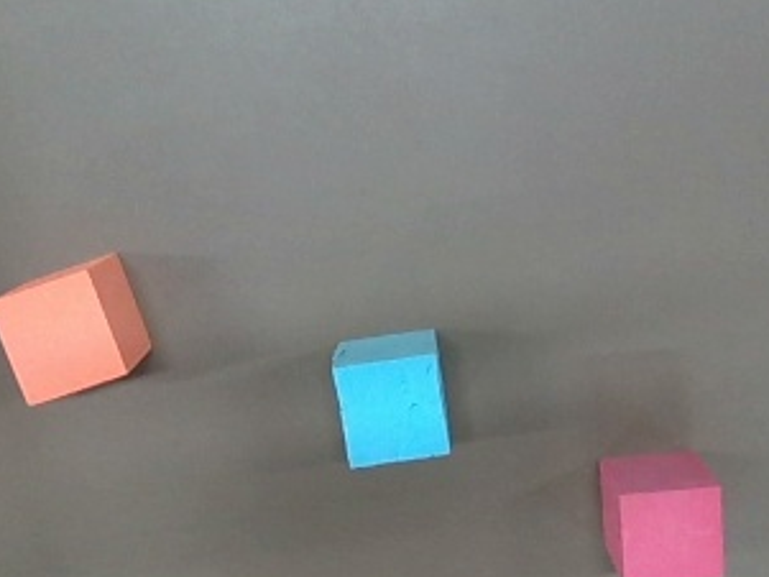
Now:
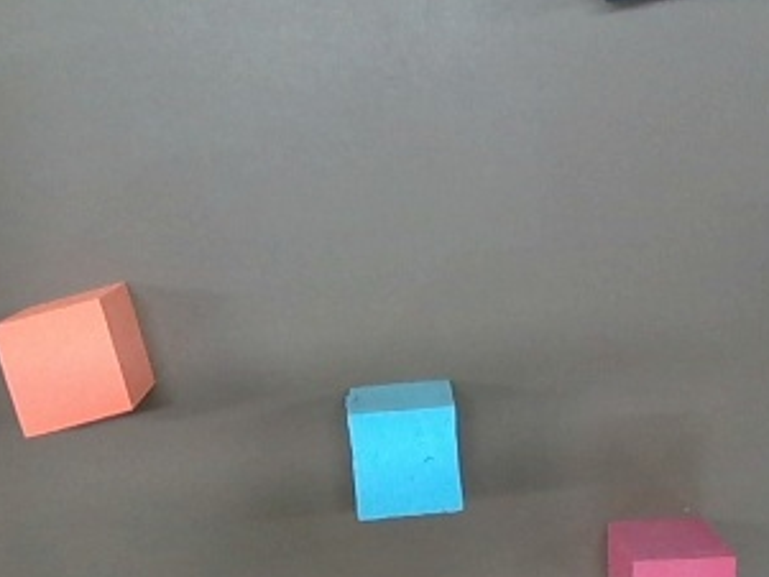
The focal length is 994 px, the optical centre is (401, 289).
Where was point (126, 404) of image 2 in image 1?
[121, 369]
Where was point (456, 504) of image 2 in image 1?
[442, 448]
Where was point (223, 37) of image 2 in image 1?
[191, 8]
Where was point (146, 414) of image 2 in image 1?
[144, 378]
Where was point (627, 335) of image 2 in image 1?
[607, 276]
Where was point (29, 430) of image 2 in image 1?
[32, 398]
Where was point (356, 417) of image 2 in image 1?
[341, 370]
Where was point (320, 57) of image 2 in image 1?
[287, 21]
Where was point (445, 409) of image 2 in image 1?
[427, 358]
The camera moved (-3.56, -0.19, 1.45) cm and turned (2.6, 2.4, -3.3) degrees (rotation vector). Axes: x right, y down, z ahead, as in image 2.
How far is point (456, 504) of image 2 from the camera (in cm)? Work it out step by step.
Match in image 1: (442, 448)
Lens distortion: small
With the camera's turn undone = (442, 448) rotated by (-2.6, -2.4, 3.3) degrees = (390, 495)
Parallax in x = 390 - 456 = -66 px
Pixels from centre = 390 - 401 = -11 px
Depth = (focal length * move right - pixels from centre * move ahead) / parallax = (994 * (-3.56) - (-11) * 1.45) / (-66) = (-3538.64 - (-15.95)) / (-66) = -3522.69 / (-66) = 53.4 cm
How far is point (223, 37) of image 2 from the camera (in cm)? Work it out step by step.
Match in image 1: (191, 8)
Lens distortion: small
With the camera's turn undone = (191, 8) rotated by (-2.6, -2.4, 3.3) degrees = (165, 41)
Parallax in x = 165 - 223 = -58 px
Pixels from centre = 165 - 401 = -236 px
Depth = (focal length * move right - pixels from centre * move ahead) / parallax = (994 * (-3.56) - (-236) * 1.45) / (-58) = (-3538.64 - (-342.2)) / (-58) = -3196.44 / (-58) = 55.1 cm
